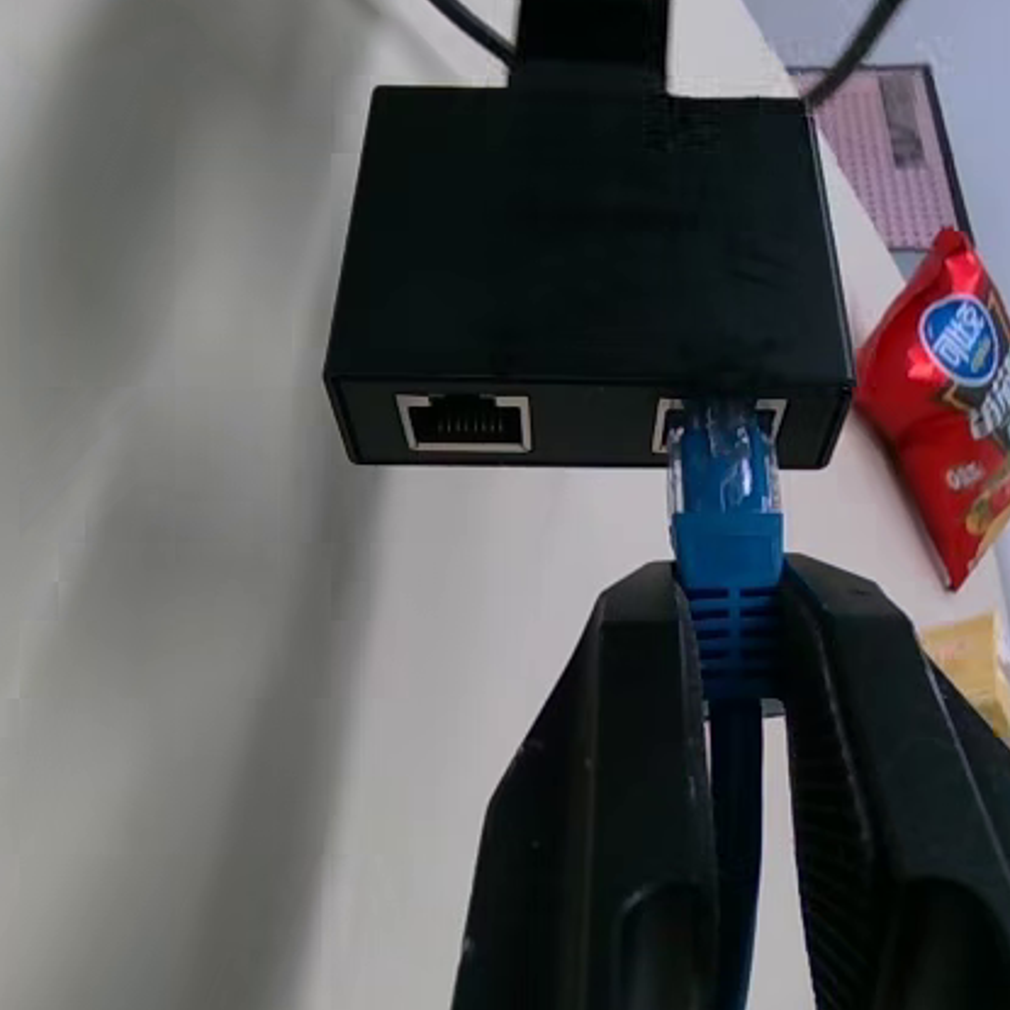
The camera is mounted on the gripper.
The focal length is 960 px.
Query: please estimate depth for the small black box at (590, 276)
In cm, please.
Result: The small black box at (590, 276) sits about 11.6 cm away.
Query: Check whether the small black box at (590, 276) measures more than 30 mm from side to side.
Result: yes
